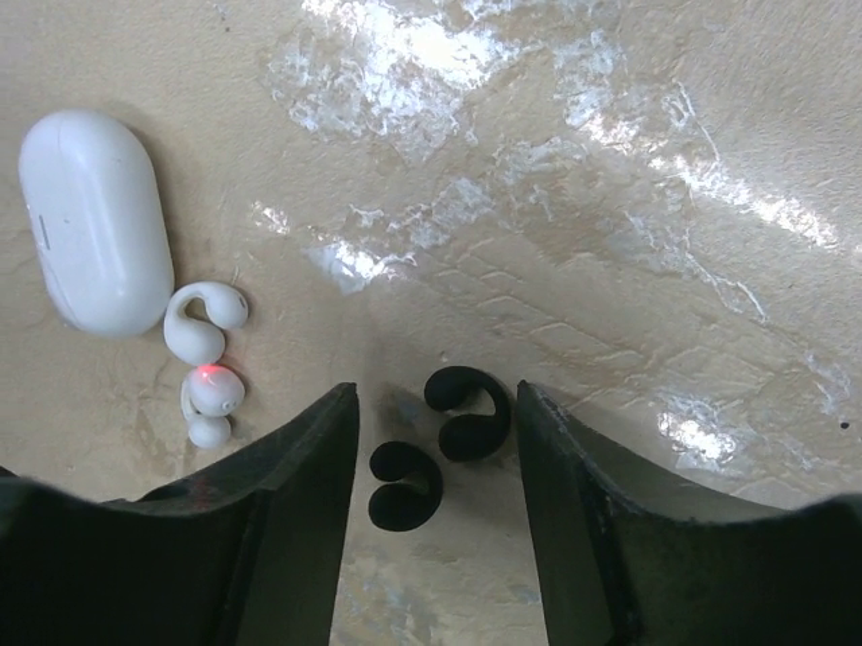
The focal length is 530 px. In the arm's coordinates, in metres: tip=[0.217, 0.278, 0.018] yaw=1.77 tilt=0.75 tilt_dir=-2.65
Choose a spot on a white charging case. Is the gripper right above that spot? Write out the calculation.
White charging case: at (94, 224)
Where the gripper would land: (441, 390)
Offset right in the image: about -0.094 m
Offset up in the image: about 0.048 m
Image right, in the arm's axes = (cos(yaw), sin(yaw)) = (cos(1.77), sin(1.77)) = (-0.198, 0.980)
Image up, in the arm's axes = (-sin(yaw), cos(yaw)) = (-0.980, -0.198)
Move = offset right * image right + offset up * image up = -0.094 * (-0.198, 0.980) + 0.048 * (-0.980, -0.198) = (-0.028, -0.102) m
Target = tip + move = (0.217, 0.278) + (-0.028, -0.102) = (0.189, 0.176) m
Distance to move = sqrt((-0.028)^2 + (-0.102)^2) = 0.106 m
Lined up (within 0.02 m)? 0.106 >= 0.02, so no
